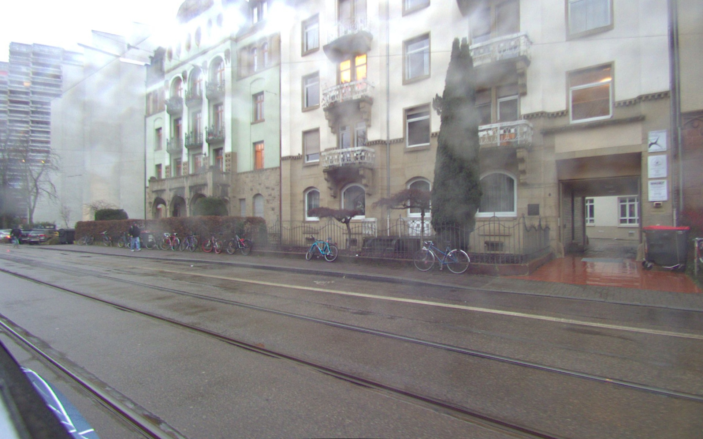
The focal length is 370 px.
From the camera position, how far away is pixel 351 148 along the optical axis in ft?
78.6

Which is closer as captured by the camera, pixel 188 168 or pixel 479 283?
pixel 479 283

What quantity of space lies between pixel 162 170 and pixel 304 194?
1861cm

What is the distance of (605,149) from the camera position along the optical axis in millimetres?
13615

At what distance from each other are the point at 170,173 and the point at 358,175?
2078 centimetres

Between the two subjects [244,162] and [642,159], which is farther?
[244,162]

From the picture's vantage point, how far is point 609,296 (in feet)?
25.7

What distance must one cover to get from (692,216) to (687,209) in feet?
4.04

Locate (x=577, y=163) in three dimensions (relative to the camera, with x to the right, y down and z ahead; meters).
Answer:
(9.43, -2.17, 14.89)

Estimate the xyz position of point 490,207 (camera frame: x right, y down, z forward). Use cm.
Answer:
(651, -49, 1650)

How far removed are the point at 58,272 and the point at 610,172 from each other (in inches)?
806

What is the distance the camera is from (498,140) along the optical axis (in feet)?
48.5

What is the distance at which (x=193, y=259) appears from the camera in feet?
54.5

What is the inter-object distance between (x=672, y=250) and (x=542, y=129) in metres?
6.36

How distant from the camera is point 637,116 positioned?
12.9 metres

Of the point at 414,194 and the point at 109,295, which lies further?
the point at 414,194

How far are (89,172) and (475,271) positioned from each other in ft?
183

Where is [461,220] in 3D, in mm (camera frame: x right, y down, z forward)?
(3633, 51, 11522)

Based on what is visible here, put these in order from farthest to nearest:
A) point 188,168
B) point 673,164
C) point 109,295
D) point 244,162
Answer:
point 188,168
point 244,162
point 673,164
point 109,295

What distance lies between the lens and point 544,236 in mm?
13300

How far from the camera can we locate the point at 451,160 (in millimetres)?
11741

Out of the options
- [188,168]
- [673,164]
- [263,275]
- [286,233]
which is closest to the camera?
[263,275]

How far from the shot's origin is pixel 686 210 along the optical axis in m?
12.4
